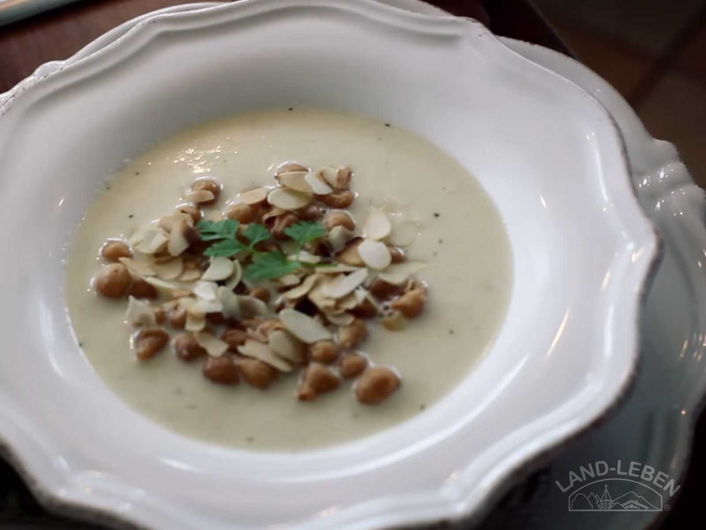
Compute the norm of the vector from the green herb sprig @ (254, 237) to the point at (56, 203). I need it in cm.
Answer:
7.7 centimeters or so.
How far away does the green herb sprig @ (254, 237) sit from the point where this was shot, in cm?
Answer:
Its depth is about 40.9 centimeters.
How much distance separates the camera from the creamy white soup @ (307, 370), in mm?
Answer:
383 millimeters.
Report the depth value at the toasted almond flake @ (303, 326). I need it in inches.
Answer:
15.3 inches or so.
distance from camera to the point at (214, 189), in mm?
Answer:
I'd estimate 438 millimeters.
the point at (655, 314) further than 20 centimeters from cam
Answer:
Yes
